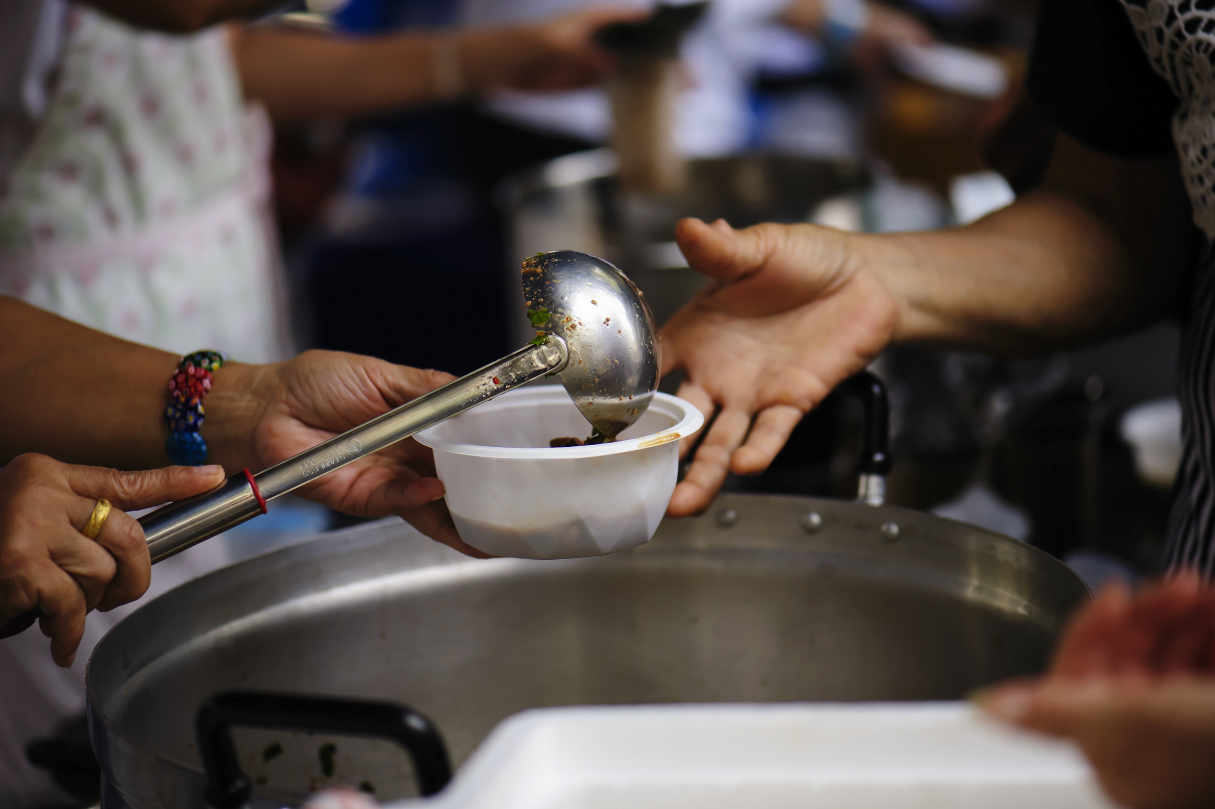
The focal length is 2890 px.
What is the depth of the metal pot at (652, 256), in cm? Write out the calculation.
Opposite edges: (509, 251), (861, 205)
True size ~ 23.6 cm
Size in the image = sqrt((861 - 509)**2 + (251 - 205)**2) = 355 px
Distance from the camera = focal length * true size / size in the image = 2890 * 23.6 / 355 = 192.1 cm
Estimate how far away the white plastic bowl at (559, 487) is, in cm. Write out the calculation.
Opposite edges: (418, 433), (695, 431)
True size ~ 11.5 cm
Size in the image = sqrt((695 - 418)**2 + (433 - 431)**2) = 277 px
Distance from the camera = focal length * true size / size in the image = 2890 * 11.5 / 277 = 120.0 cm
